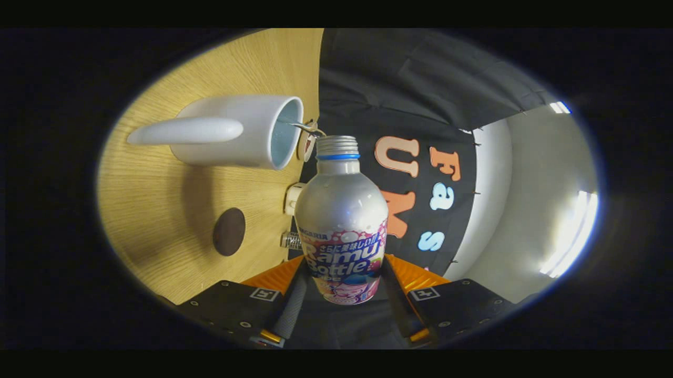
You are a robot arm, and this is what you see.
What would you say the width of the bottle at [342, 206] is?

2.2 inches

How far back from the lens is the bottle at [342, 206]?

3.6 inches

